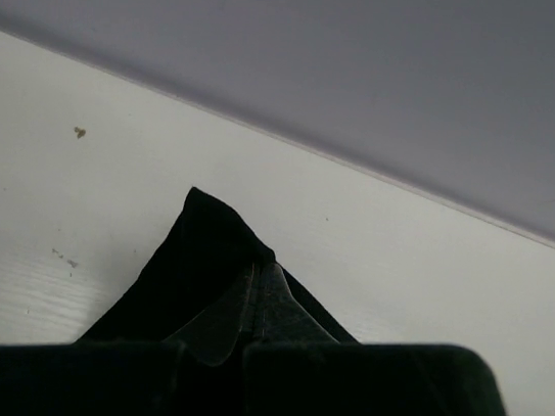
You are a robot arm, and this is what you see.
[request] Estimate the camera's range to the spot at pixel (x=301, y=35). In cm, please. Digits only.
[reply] 21.7
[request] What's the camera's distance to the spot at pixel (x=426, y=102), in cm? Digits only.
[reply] 24.6
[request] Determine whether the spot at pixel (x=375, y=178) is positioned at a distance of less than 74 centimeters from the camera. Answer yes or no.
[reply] Yes
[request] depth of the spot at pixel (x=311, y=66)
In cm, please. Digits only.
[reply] 23.7
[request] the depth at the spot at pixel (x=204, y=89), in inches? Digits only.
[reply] 11.3
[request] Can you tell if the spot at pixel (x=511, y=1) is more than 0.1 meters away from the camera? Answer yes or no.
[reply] Yes
